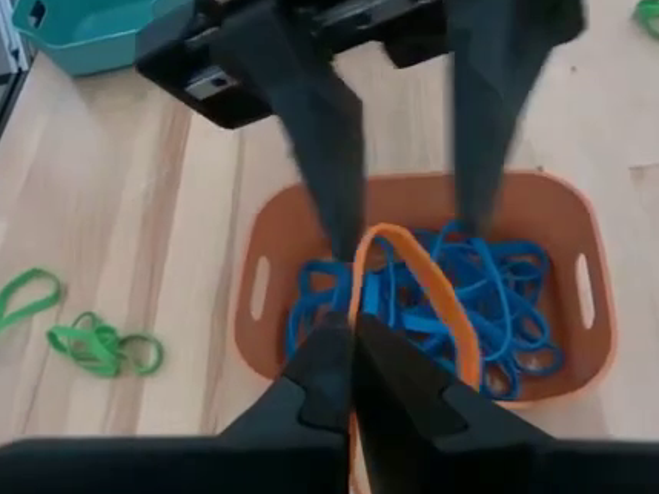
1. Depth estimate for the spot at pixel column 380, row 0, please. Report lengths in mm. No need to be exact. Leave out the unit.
153
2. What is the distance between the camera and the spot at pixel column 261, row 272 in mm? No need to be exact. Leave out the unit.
251
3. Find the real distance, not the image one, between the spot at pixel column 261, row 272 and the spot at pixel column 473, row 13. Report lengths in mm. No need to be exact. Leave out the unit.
162
